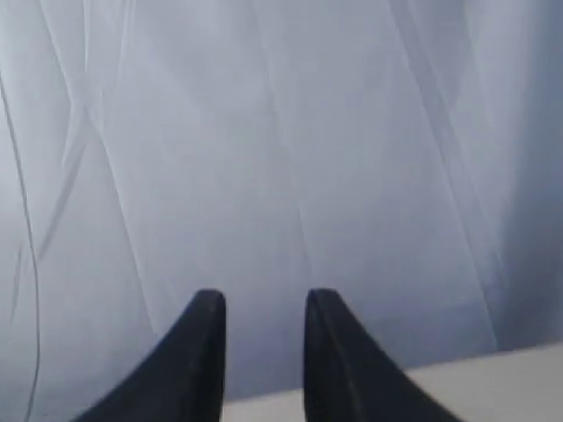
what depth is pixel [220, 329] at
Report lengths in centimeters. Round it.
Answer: 10
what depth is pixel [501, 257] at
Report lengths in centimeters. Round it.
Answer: 78
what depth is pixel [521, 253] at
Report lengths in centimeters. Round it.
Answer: 78
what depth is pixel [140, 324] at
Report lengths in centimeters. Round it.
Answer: 83
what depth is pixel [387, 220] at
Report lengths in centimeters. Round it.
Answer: 77
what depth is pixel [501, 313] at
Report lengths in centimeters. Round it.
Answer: 79
